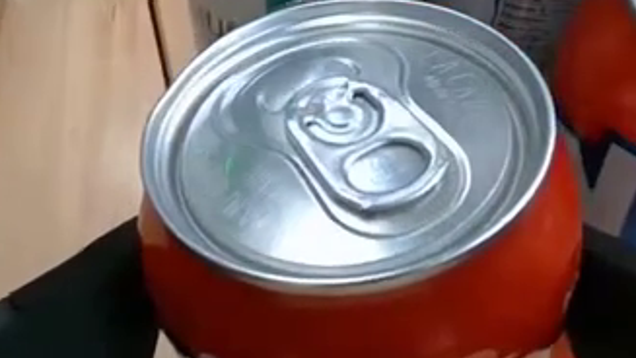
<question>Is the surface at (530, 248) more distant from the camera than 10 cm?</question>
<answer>No.</answer>
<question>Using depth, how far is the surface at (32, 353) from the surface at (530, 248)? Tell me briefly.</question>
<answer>The surface at (530, 248) lies at a distance from the surface at (32, 353) of about 5.6 cm.</answer>
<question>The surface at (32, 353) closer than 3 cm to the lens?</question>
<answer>No.</answer>
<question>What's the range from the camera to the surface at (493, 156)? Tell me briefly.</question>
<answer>The distance from the camera to the surface at (493, 156) is 7.8 cm.</answer>
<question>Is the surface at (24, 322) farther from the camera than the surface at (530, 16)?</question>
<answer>No.</answer>
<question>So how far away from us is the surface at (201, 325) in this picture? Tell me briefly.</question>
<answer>In camera coordinates, the surface at (201, 325) has a depth of 7.8 cm.</answer>
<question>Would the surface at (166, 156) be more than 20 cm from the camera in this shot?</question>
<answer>No.</answer>
